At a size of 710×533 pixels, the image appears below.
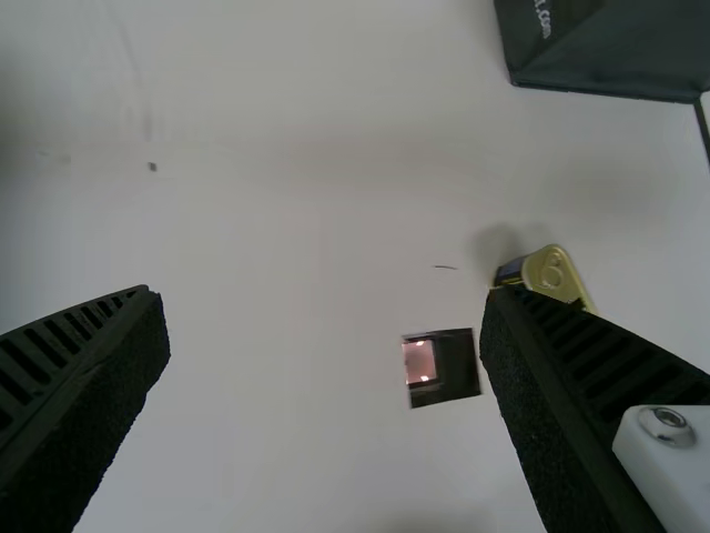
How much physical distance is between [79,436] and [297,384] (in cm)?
26.5

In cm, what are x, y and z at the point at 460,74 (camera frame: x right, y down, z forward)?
(10.8, -18.9, 44.1)

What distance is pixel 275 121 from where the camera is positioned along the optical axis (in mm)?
369

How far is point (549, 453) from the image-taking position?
0.249ft

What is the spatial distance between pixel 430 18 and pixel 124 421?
18.45 inches

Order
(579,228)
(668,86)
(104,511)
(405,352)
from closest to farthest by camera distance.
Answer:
(104,511) < (405,352) < (579,228) < (668,86)

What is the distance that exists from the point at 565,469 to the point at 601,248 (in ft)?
1.473

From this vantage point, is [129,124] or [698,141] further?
[698,141]

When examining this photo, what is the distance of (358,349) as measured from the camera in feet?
1.159

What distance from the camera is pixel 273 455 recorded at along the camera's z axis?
0.318 m

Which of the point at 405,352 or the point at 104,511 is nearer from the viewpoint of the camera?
the point at 104,511

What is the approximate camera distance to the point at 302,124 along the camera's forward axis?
1.233 ft

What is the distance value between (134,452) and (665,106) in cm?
66.4

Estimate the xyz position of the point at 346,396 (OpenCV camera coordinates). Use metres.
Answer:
(-0.007, 0.109, 0.343)

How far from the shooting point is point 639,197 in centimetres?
48.6

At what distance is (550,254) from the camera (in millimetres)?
365

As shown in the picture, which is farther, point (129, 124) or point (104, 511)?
point (129, 124)

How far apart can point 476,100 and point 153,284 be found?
0.350m

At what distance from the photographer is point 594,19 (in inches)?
14.59

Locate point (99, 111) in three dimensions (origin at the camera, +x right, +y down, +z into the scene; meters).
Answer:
(-0.195, -0.113, 0.326)

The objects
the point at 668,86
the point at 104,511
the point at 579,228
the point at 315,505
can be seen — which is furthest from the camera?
the point at 668,86

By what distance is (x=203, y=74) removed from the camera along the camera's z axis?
0.357 m

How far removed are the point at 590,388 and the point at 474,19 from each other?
19.04 inches
